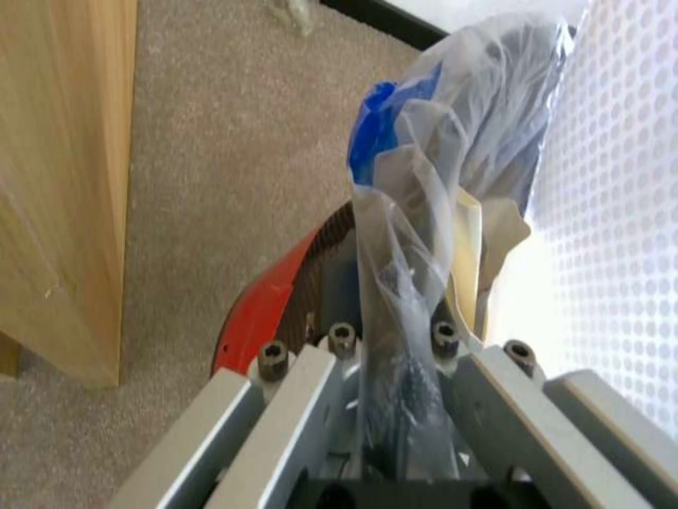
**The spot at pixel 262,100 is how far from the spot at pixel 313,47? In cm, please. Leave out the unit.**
14.3

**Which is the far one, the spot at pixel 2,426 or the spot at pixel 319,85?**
spot at pixel 319,85

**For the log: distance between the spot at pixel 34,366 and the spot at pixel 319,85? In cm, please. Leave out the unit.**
47.5

